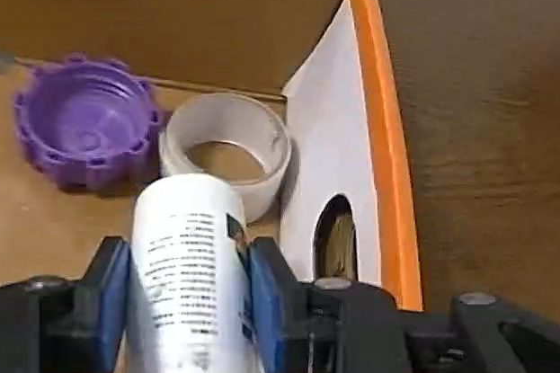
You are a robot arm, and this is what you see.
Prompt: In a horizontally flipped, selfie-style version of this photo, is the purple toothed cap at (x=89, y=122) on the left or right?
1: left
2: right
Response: 2

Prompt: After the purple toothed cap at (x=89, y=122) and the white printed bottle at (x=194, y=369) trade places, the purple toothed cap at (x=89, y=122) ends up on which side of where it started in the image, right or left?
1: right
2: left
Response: 1

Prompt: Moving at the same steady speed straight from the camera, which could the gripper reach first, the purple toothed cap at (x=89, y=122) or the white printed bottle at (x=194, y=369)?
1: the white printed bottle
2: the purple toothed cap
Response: 1

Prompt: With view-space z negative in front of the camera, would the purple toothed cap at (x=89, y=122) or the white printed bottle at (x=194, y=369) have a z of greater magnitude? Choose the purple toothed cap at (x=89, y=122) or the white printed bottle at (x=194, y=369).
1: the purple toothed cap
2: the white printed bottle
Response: 1

